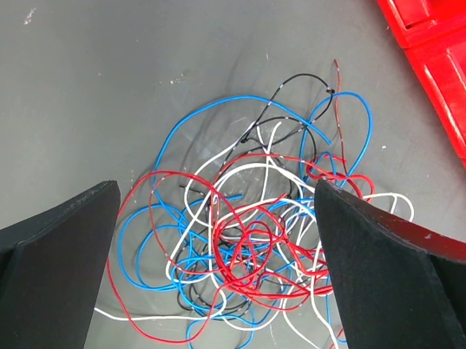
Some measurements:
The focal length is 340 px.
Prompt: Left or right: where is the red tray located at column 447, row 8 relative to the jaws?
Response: The red tray located at column 447, row 8? right.

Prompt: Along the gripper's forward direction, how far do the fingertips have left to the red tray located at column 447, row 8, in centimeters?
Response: 16.9 centimeters along the approach axis.

